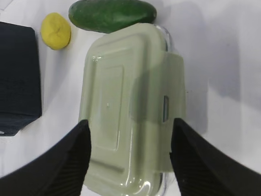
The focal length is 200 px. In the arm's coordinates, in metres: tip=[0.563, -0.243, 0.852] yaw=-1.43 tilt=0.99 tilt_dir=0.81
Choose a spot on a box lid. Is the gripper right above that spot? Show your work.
Box lid: at (130, 118)
Going straight down, the gripper lands at: (152, 134)
Error right in the image ≈ -0.017 m
Error up in the image ≈ 0.013 m
Image right, in the arm's axes = (cos(yaw), sin(yaw)) = (cos(-1.43), sin(-1.43)) = (0.140, -0.990)
Image up, in the arm's axes = (-sin(yaw), cos(yaw)) = (0.990, 0.140)
Move = error right × image right + error up × image up = -0.017 × (0.140, -0.990) + 0.013 × (0.990, 0.140) = (0.010, 0.019) m
Target = tip + move = (0.563, -0.243) + (0.010, 0.019) = (0.573, -0.224) m
Distance to move = √(0.010² + 0.019²) = 0.021 m
Lined up (within 0.02 m)? 0.021 ≥ 0.02, so no
